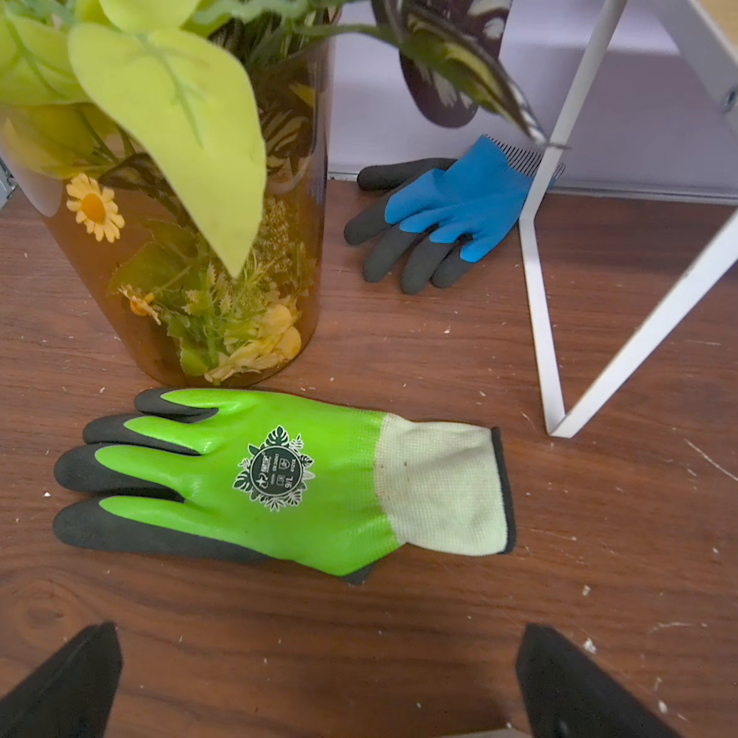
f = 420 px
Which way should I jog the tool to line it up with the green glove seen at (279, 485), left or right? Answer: left
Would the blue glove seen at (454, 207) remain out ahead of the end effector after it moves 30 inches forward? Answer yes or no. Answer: no
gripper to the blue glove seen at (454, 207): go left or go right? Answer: right
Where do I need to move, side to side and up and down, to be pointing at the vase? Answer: 2.2 inches left, 1.9 inches up
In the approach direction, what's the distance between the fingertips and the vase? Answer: approx. 5.3 inches
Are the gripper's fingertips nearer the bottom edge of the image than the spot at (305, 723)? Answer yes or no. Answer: no
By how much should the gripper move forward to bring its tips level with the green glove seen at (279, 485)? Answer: approx. 4.5 inches
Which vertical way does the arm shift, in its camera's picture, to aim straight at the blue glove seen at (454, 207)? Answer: up
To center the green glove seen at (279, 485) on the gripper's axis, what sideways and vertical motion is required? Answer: 0.6 inches left, 2.1 inches down
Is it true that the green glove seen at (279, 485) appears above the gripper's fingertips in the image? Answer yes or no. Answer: yes
